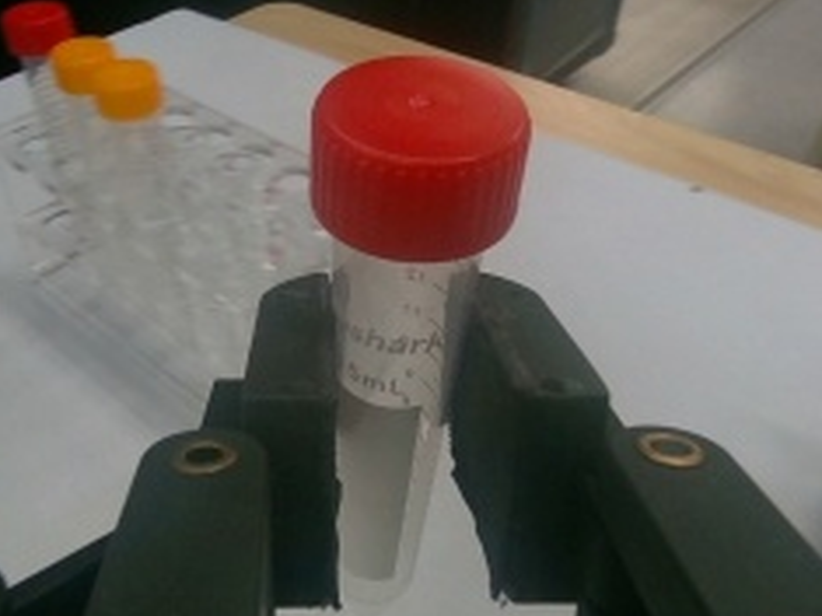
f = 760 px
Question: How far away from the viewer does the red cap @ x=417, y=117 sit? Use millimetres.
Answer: 70 mm

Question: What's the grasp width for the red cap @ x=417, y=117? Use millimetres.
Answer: 19 mm

